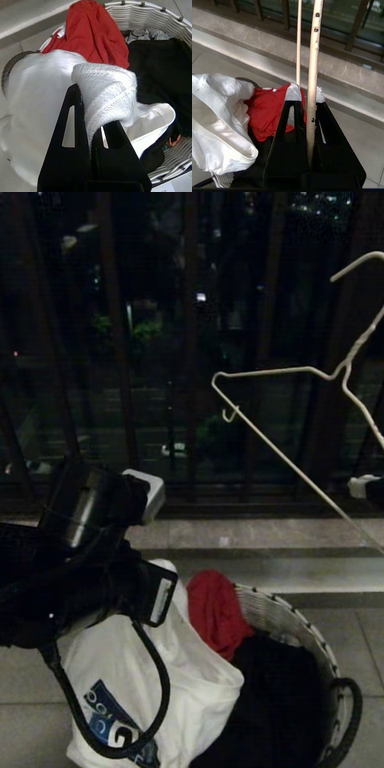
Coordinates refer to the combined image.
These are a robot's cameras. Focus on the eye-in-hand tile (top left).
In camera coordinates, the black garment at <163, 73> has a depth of 16.6 in.
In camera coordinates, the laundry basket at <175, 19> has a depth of 16.7 in.
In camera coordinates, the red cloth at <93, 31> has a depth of 14.1 in.
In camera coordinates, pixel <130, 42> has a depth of 17.5 in.
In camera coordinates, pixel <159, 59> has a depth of 16.7 in.
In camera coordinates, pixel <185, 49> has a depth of 16.8 in.
